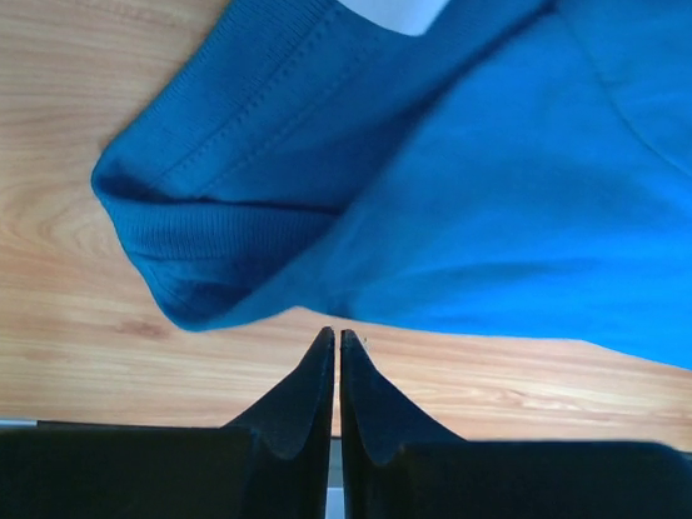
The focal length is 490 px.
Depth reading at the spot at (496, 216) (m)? 0.116 m
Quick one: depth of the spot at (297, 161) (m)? 0.103 m
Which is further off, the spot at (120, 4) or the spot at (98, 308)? the spot at (98, 308)
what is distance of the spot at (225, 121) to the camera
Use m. 0.094 m
